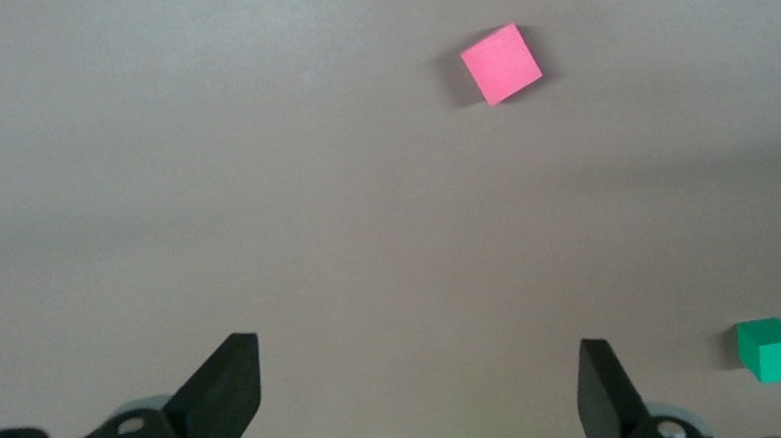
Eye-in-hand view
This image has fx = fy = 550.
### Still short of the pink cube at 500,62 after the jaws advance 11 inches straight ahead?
Yes.

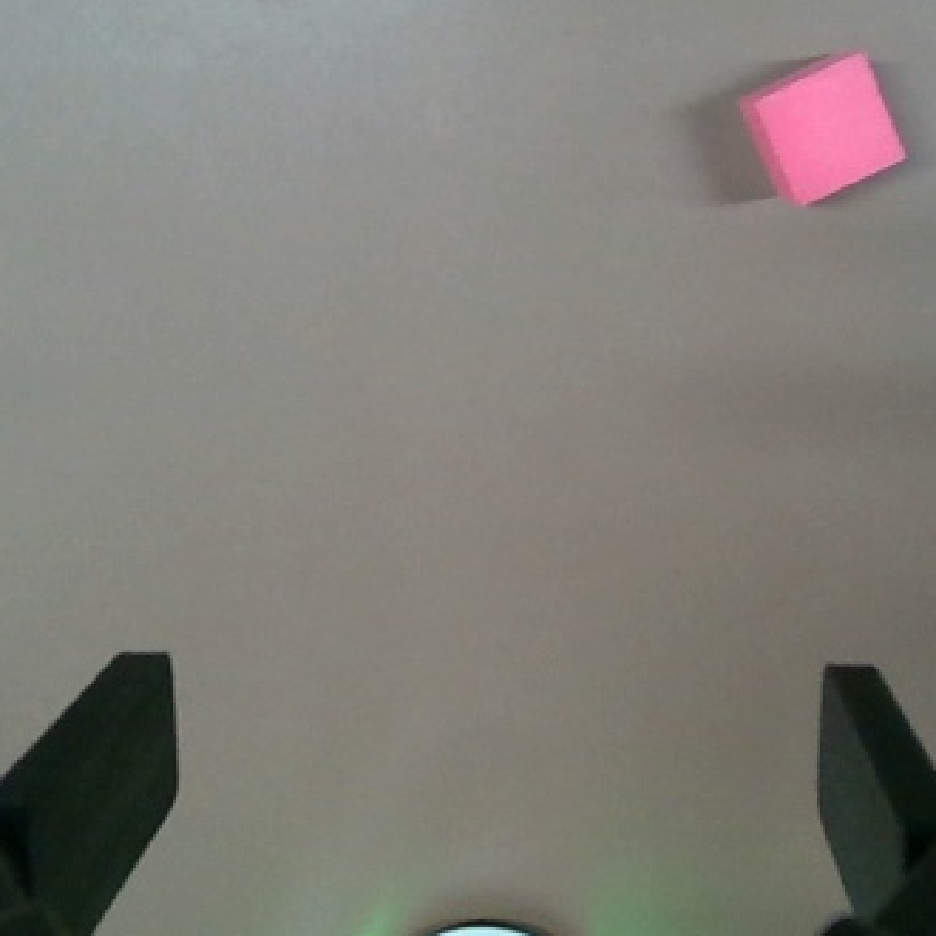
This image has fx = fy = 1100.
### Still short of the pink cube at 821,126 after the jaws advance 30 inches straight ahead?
No.

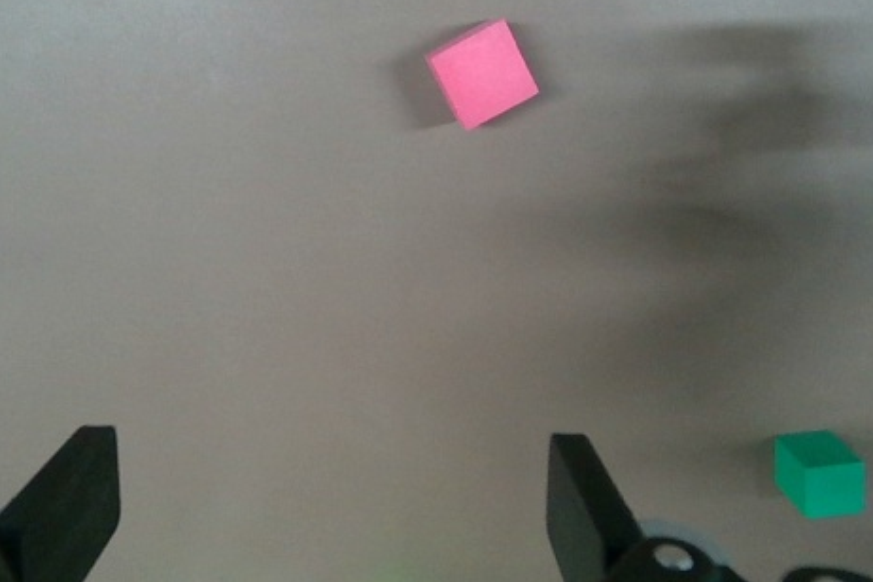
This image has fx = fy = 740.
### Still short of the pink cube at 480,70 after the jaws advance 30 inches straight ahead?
No.

